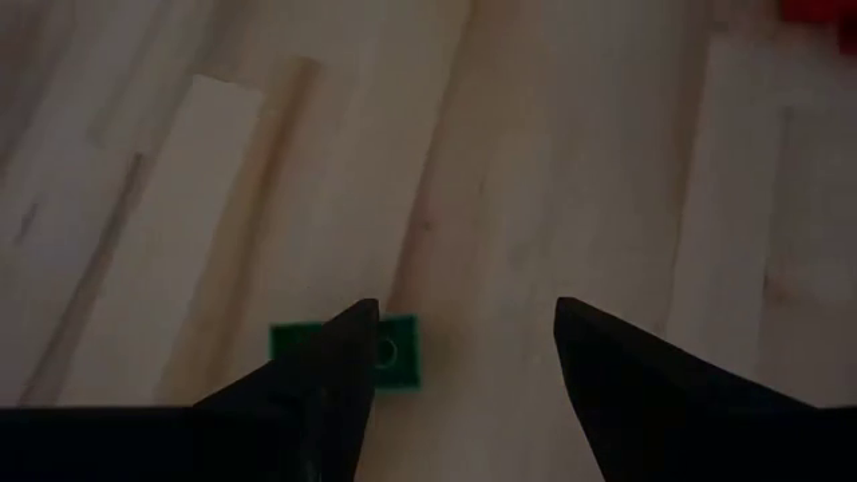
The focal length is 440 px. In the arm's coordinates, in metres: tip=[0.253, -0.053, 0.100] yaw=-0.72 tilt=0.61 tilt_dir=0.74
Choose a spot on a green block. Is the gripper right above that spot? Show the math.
Green block: at (397, 367)
Going straight down, the gripper lands at: (438, 338)
Offset right in the image ~ -0.019 m
Offset up in the image ~ -0.013 m
Image right, in the arm's axes = (cos(yaw), sin(yaw)) = (cos(-0.72), sin(-0.72)) = (0.752, -0.659)
Image up, in the arm's axes = (-sin(yaw), cos(yaw)) = (0.659, 0.752)
Move = offset right * image right + offset up * image up = -0.019 * (0.752, -0.659) + (-0.013) * (0.659, 0.752) = (-0.023, 0.003) m
Goal = tip + move = (0.253, -0.053) + (-0.023, 0.003) = (0.230, -0.050) m
Length of the move = sqrt((-0.023)**2 + 0.003**2) = 0.023 m
Lined up (within 0.02 m)? 0.023 >= 0.02, so no
